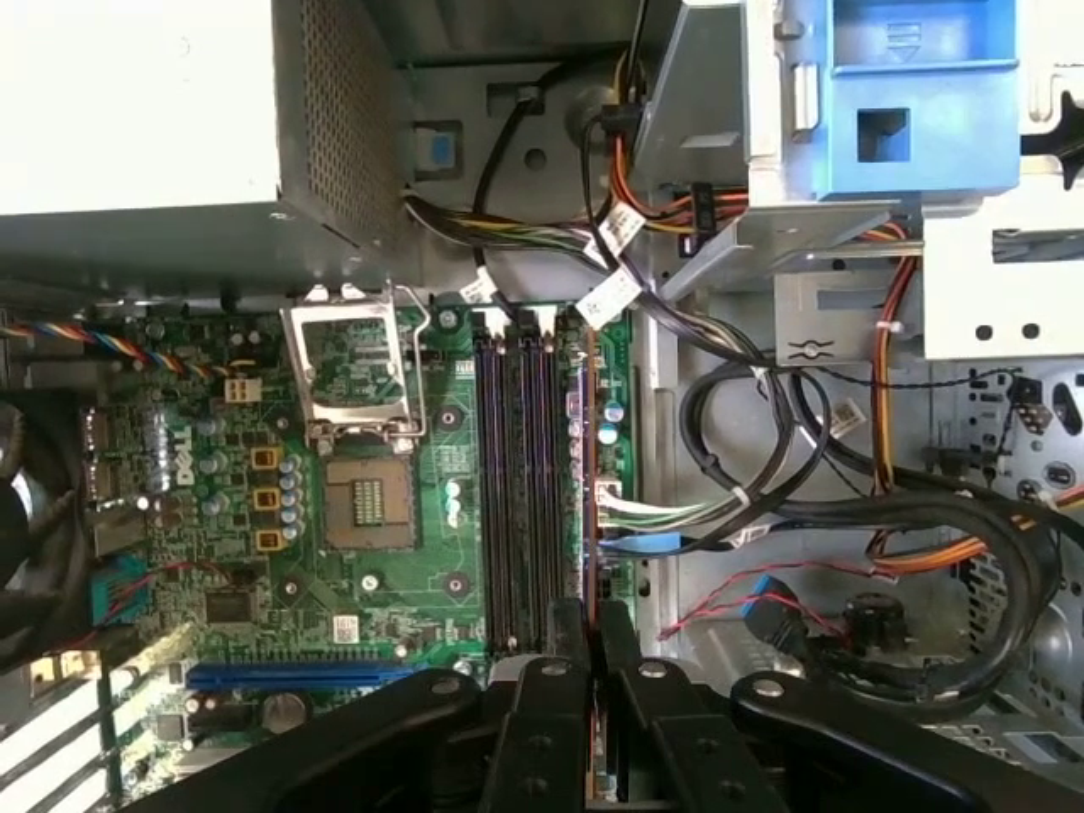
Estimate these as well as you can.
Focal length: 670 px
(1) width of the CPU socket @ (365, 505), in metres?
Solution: 0.039 metres
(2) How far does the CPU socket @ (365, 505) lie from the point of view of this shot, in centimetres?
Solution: 30.0 centimetres
